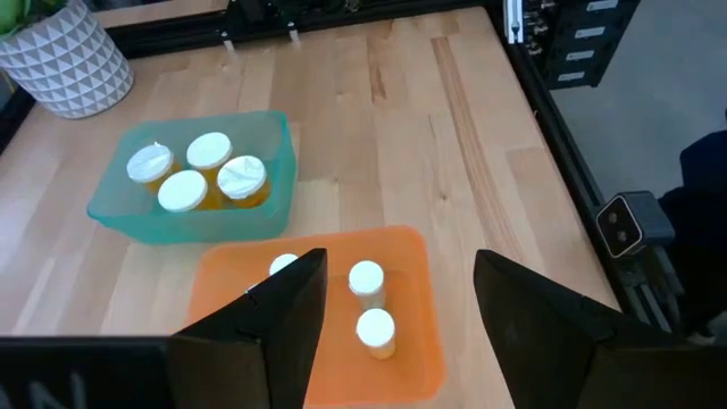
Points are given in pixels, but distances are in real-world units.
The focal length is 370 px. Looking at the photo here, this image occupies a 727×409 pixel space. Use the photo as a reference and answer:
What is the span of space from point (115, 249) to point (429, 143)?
0.372m

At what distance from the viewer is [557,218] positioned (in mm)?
361

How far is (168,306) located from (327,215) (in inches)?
7.04

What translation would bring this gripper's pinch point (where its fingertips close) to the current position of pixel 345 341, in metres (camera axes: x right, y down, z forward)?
(-0.028, 0.096, 0.209)

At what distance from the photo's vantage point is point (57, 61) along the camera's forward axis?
0.466 metres

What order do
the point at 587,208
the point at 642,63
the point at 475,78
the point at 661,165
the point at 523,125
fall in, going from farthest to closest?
the point at 642,63 → the point at 661,165 → the point at 475,78 → the point at 523,125 → the point at 587,208

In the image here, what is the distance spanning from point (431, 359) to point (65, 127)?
593 mm

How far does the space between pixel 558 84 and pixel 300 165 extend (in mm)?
546

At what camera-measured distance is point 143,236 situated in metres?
0.378

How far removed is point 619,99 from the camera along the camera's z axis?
1532 mm

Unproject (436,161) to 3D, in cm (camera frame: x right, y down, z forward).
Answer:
(7.9, -5.3, 41.7)

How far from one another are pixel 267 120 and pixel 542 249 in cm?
30.9

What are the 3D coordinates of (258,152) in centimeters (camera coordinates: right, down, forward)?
(-12.6, -6.5, 42.9)

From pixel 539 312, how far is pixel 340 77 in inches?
19.64

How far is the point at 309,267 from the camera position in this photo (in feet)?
0.306

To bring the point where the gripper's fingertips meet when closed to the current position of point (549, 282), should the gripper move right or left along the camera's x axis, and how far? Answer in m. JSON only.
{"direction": "right", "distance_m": 0.031}

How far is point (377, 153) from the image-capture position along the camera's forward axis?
434mm

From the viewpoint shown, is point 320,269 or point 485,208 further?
point 485,208

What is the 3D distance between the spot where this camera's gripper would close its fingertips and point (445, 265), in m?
0.248

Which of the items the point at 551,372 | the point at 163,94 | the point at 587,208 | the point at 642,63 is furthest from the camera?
the point at 642,63

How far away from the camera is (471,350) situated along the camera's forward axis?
0.994ft

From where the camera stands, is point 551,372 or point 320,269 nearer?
point 551,372

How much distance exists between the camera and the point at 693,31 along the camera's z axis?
172.8cm

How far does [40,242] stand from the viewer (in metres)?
0.416

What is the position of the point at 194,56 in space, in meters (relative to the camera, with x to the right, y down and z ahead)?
(-0.281, -0.249, 0.597)

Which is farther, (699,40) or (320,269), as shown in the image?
(699,40)

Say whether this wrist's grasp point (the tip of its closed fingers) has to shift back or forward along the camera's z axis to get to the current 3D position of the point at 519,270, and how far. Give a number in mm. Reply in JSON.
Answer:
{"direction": "back", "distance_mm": 21}
